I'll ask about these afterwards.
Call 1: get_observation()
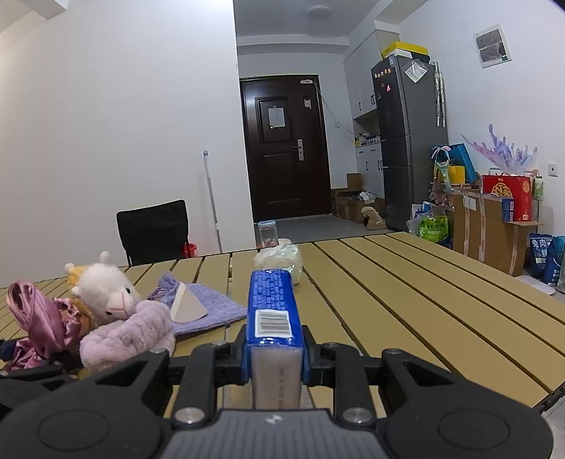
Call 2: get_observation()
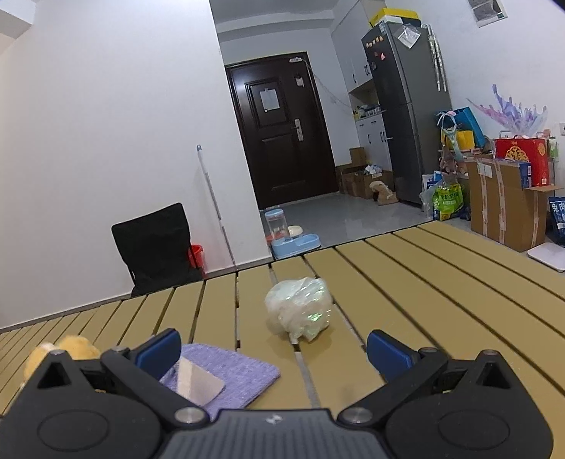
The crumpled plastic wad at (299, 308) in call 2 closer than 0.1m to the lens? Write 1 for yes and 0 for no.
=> 0
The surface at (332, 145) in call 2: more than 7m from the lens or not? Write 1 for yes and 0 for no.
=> 0
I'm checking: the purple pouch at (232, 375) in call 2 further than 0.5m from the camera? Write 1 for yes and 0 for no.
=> 0
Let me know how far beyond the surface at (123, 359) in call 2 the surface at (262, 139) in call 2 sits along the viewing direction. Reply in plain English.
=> 3.8m.
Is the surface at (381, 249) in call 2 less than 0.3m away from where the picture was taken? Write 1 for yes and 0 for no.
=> 0
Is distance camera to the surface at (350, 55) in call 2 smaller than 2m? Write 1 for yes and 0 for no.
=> 0
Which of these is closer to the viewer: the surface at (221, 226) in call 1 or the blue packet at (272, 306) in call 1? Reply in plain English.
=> The blue packet at (272, 306) in call 1 is nearer.
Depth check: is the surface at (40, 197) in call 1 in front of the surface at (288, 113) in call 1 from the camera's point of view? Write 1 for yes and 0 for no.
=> 1
